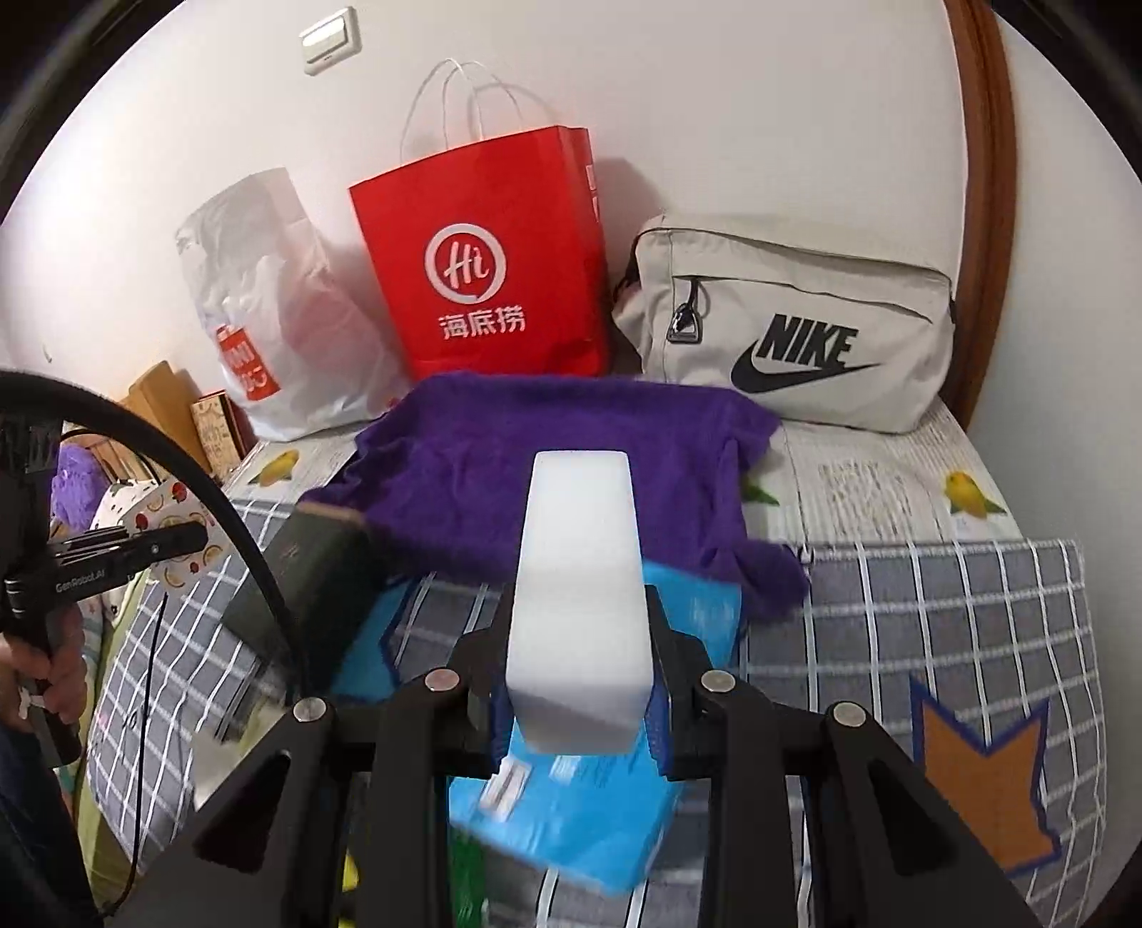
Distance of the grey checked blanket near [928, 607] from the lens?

212 mm

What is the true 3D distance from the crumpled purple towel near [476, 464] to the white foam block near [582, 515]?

292 mm

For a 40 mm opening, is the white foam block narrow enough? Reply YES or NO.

YES

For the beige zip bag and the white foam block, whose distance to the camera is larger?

the beige zip bag

